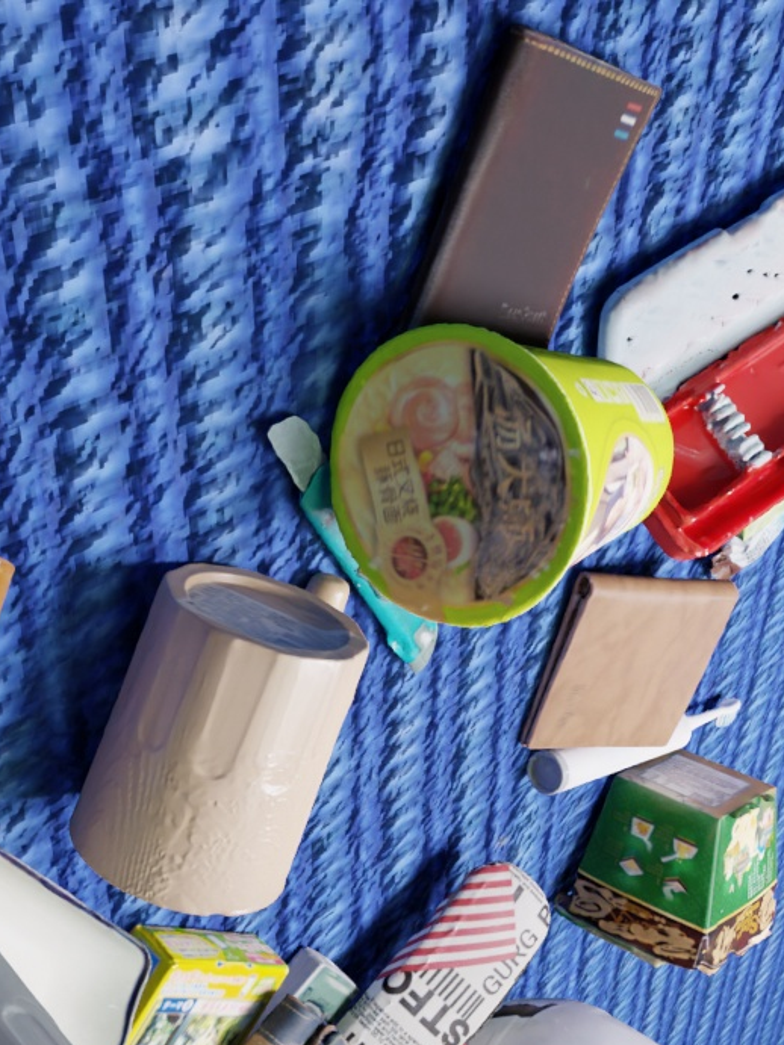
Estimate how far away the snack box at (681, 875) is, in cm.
90.6
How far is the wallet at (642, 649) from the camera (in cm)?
77.3
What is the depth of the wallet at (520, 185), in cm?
55.0
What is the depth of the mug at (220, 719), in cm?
53.2
